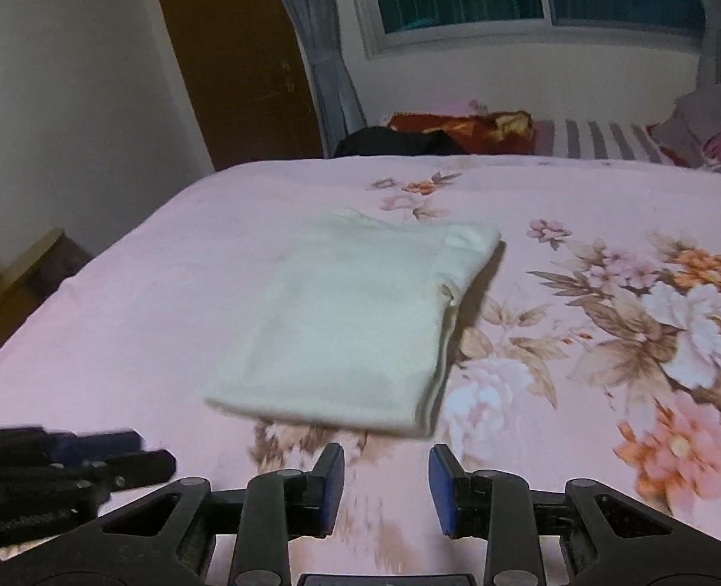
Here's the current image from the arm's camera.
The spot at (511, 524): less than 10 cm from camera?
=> Yep
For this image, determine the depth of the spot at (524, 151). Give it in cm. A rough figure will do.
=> 126
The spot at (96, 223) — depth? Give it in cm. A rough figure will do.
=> 203
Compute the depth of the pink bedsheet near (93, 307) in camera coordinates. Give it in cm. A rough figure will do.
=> 54
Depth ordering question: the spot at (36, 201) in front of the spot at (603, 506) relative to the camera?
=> Nope
